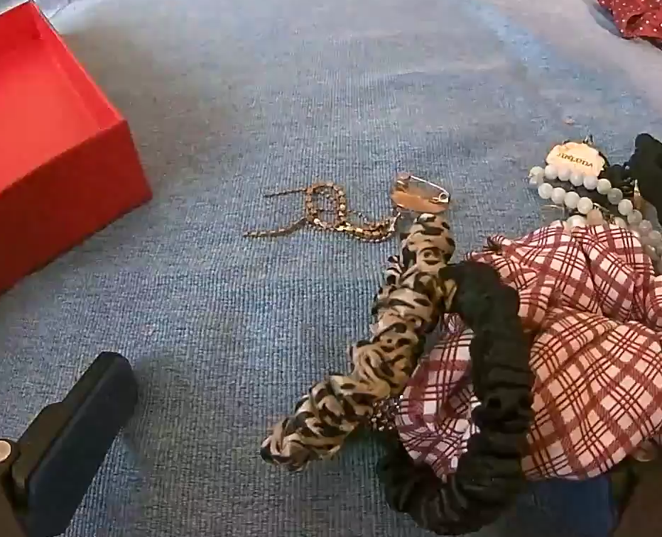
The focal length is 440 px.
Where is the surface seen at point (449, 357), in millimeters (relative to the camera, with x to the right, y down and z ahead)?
(22, 17, 79)

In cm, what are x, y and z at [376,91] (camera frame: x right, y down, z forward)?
(2.1, -8.0, 18.6)

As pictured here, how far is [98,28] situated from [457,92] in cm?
25.6

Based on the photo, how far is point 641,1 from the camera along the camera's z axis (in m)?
0.215

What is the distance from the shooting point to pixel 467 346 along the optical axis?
78 millimetres

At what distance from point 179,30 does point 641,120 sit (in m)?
0.277

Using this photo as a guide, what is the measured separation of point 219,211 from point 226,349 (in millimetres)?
53

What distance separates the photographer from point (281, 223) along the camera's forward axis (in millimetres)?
143

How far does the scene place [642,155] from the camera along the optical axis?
116mm

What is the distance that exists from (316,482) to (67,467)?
56 mm

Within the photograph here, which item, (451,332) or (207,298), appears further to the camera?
(207,298)

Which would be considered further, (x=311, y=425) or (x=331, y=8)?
(x=331, y=8)

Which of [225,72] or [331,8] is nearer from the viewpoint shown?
[225,72]

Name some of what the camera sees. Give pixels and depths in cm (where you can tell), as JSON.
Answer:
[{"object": "pearl bracelet", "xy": [578, 189]}, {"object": "black satin scrunchie", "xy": [486, 394], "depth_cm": 6.7}, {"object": "gold chain", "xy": [324, 213]}, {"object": "red plaid scrunchie", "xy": [607, 358], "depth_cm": 7.3}, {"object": "small safety pin", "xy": [419, 196], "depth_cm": 14.2}, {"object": "leopard-print scrunchie", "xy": [381, 344], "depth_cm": 8.5}]

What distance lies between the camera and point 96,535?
0.275ft

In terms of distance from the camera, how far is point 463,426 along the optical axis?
7.4cm

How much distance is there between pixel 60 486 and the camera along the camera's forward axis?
0.213 ft

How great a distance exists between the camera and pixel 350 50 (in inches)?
8.23
